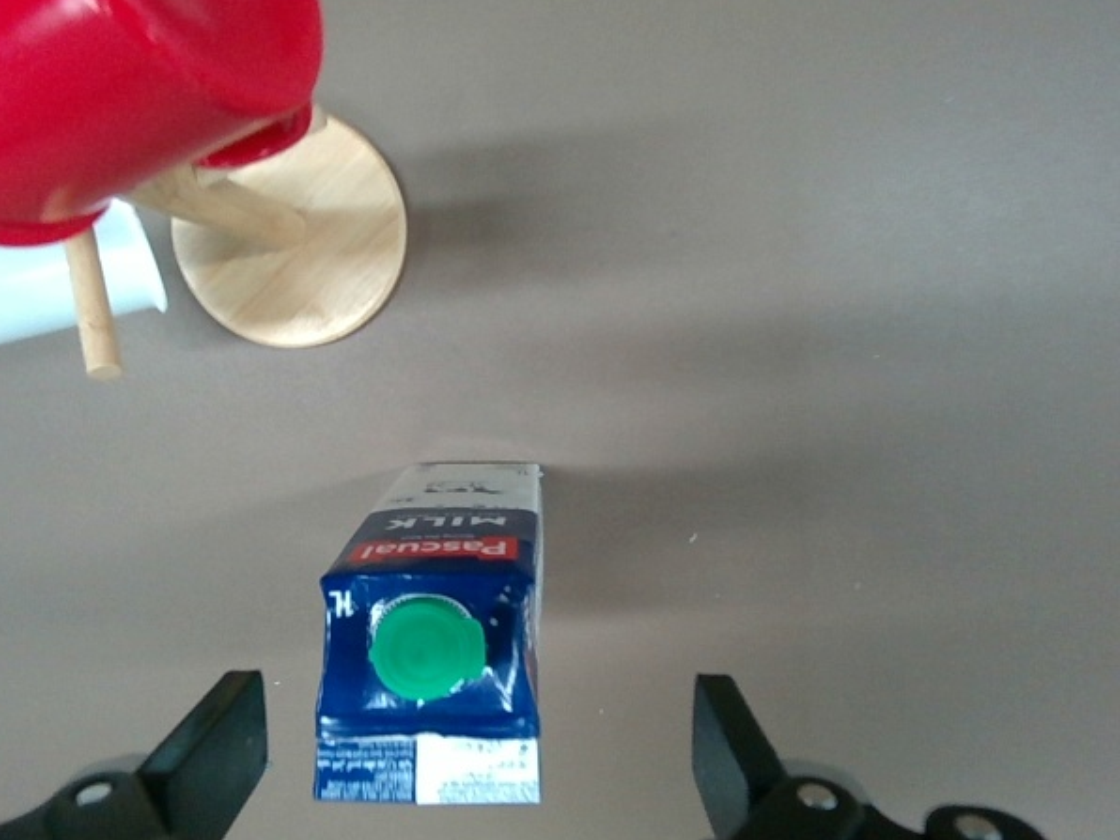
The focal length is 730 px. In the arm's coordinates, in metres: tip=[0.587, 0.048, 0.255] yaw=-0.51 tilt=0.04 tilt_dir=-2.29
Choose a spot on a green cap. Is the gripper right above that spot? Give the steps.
Green cap: at (429, 645)
Where the gripper would land: (494, 611)
Gap right in the image ≈ -0.020 m
Gap up in the image ≈ -0.007 m
Image right, in the arm's axes = (cos(yaw), sin(yaw)) = (cos(-0.51), sin(-0.51)) = (0.873, -0.488)
Image up, in the arm's axes = (-sin(yaw), cos(yaw)) = (0.488, 0.873)
Move = gap right × image right + gap up × image up = -0.020 × (0.873, -0.488) + (-0.007) × (0.488, 0.873) = (-0.021, 0.004) m
Goal = tip + move = (0.587, 0.048) + (-0.021, 0.004) = (0.566, 0.052) m
Distance to move = √((-0.021)² + 0.004²) = 0.021 m
Lined up (within 0.02 m)? 0.021 ≥ 0.02, so no
